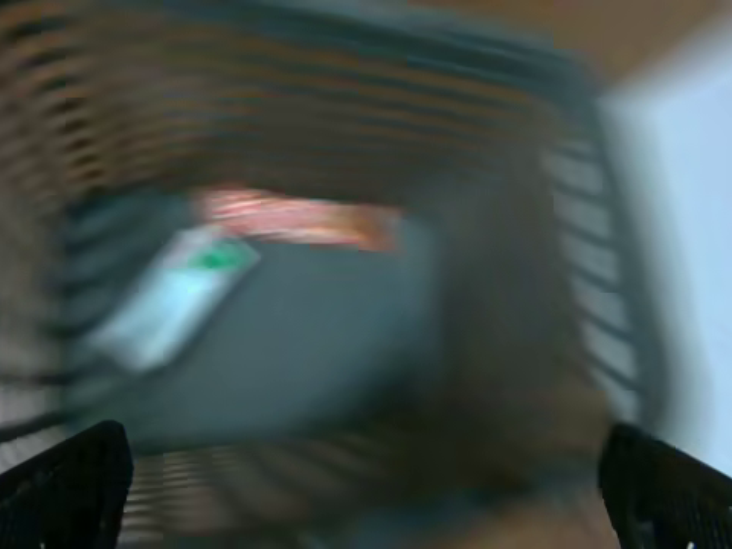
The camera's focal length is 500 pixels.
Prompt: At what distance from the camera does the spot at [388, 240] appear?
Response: Looks like 53 cm.

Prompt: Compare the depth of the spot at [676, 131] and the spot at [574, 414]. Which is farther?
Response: It would be the spot at [676, 131].

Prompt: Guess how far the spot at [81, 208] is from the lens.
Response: Close to 41 cm.

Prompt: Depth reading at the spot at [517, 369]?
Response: I'd estimate 44 cm.

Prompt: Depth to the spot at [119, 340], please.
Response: Looks like 40 cm.

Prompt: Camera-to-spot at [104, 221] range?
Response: 42 cm.

